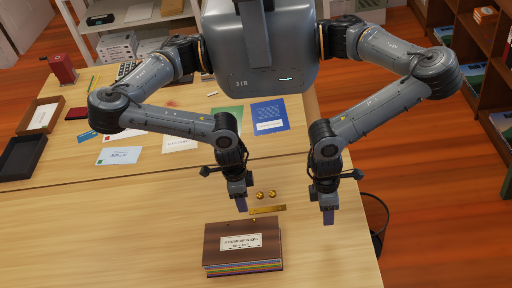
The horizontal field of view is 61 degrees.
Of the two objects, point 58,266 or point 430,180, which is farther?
point 430,180

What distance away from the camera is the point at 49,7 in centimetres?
481.6

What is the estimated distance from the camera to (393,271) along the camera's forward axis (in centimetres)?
210.6

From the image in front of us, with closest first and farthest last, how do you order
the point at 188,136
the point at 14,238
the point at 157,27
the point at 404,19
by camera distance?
1. the point at 188,136
2. the point at 14,238
3. the point at 404,19
4. the point at 157,27

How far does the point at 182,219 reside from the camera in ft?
4.713

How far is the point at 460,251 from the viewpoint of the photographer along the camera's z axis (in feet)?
6.970

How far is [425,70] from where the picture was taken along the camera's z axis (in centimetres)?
93.8

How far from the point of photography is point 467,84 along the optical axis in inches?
112.22

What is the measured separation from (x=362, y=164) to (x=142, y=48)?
2.089m

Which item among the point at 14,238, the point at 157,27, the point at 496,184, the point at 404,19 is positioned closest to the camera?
the point at 14,238

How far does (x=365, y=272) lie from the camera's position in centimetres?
120.2

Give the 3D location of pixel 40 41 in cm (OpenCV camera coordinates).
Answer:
(-222.2, -105.7, 451.6)

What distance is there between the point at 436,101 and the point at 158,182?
6.868ft

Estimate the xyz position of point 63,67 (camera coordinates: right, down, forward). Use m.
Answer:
(-0.917, -0.364, 2.086)

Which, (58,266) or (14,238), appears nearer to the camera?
(58,266)

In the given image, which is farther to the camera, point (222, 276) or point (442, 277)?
point (442, 277)

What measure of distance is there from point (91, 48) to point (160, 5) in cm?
111.8

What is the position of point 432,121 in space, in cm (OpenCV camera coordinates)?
(112.3, -14.3, 278.8)

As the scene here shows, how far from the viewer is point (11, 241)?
1486 mm

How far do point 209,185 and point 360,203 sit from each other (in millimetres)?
515

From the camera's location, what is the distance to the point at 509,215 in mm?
2222

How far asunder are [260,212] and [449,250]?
4.014 ft

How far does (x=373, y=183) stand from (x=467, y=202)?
49.2cm
